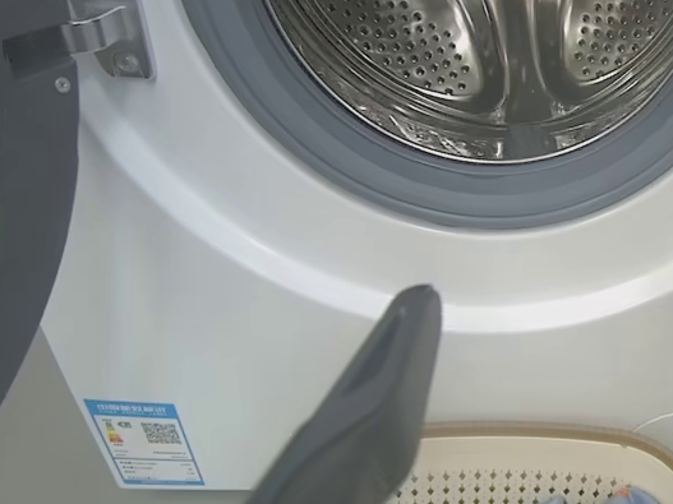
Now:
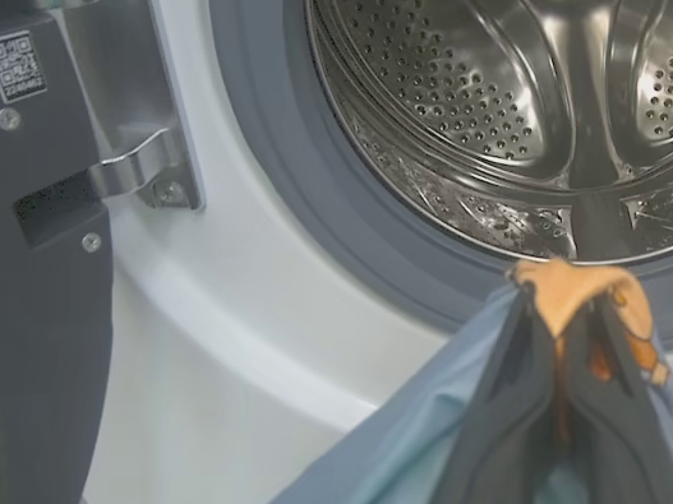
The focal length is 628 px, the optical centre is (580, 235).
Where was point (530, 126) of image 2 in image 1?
[468, 65]
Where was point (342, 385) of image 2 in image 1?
[278, 249]
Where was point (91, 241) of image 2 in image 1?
[62, 84]
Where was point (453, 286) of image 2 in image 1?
[378, 164]
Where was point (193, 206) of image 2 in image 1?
[146, 76]
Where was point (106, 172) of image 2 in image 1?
[74, 32]
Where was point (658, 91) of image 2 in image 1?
[585, 34]
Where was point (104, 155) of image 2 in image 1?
[73, 18]
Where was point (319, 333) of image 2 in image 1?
[254, 197]
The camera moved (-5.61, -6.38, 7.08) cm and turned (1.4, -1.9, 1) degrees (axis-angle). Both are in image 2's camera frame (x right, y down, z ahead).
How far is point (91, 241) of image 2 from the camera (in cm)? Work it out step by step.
Match in image 1: (62, 84)
Lens distortion: too large to triangulate
Estimated depth ≈ 23.3 cm
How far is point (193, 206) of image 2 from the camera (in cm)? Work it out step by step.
Match in image 1: (146, 76)
Lens distortion: too large to triangulate
Estimated depth ≈ 28.6 cm
